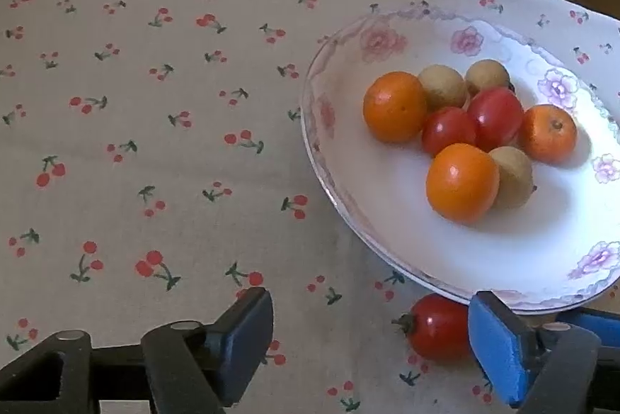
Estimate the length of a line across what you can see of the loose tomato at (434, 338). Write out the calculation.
Real size ~ 2.8 cm
Opposite edges: (431, 294), (437, 363)
Apparent size = sqrt((437 - 431)**2 + (363 - 294)**2) = 69 px
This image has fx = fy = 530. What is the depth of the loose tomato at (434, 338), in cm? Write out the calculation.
Depth = focal length * real size / apparent size = 530 * 2.8 / 69 = 21.5 cm
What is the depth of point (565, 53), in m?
0.371
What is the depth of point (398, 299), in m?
0.227
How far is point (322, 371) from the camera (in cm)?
20.0
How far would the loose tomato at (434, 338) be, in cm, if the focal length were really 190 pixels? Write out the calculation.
Depth = focal length * real size / apparent size = 190 * 2.8 / 69 = 7.7 cm
